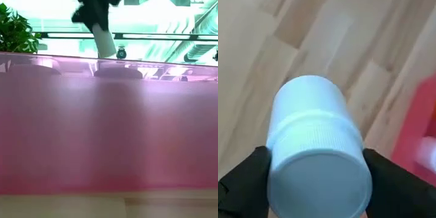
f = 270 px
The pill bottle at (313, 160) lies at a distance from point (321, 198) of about 0.014 meters.
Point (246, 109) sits 0.341 meters from the camera.
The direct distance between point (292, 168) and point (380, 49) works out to 0.312 meters.
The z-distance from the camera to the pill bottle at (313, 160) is 0.083 meters.
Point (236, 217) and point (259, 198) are 0.021 meters apart.
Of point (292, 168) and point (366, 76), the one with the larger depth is point (366, 76).
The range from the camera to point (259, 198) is 0.079 meters.
